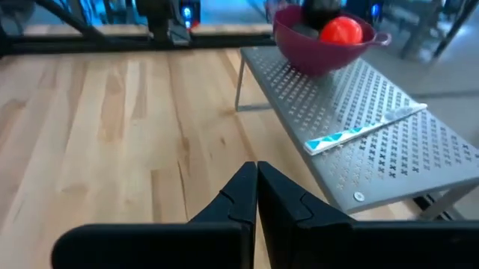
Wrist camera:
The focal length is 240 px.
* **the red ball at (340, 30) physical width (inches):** 2.1
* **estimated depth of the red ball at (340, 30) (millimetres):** 321
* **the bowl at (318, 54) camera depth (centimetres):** 32.8
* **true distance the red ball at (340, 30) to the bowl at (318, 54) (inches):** 1.6
